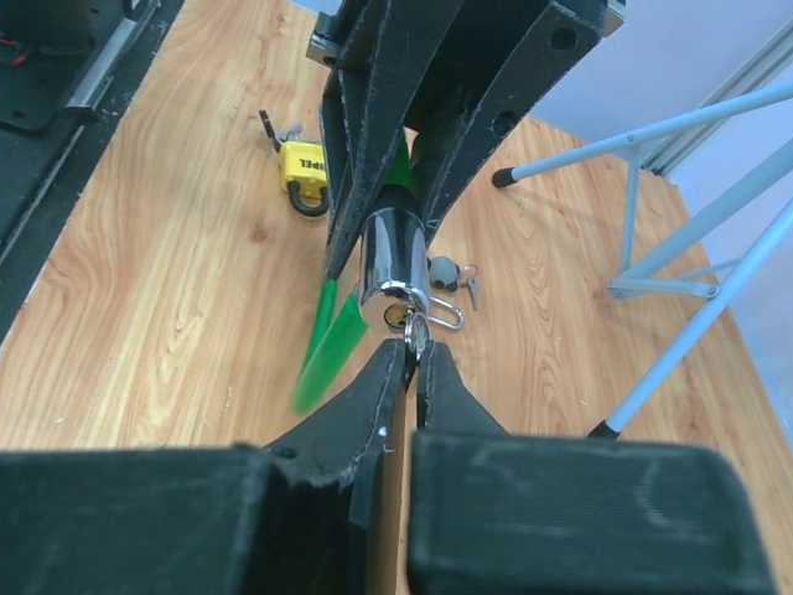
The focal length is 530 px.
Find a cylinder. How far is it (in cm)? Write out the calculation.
Position in the image: (393, 272)
Edge pixels: (361, 268), (426, 268)
Apparent size = 426 - 361 = 65 px
True size ≈ 2.1 cm
Distance = focal length * true size / apparent size = 530 * 2.1 / 65 = 17.1 cm
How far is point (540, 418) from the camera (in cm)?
43.0
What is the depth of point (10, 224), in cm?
31.4
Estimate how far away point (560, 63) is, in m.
0.163
